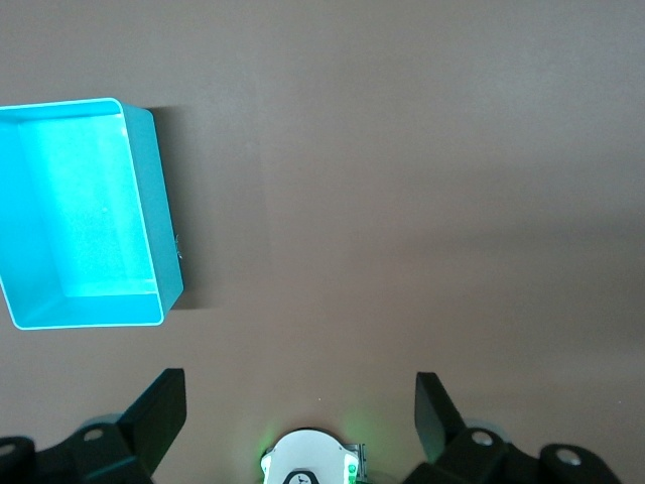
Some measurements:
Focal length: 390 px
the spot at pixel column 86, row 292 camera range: 691 millimeters
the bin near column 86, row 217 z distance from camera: 652 millimeters
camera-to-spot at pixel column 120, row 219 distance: 649 millimeters
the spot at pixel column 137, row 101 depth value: 594 millimeters
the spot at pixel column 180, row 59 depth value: 574 millimeters
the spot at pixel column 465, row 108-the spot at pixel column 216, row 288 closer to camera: the spot at pixel column 465, row 108
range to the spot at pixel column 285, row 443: 729 millimeters
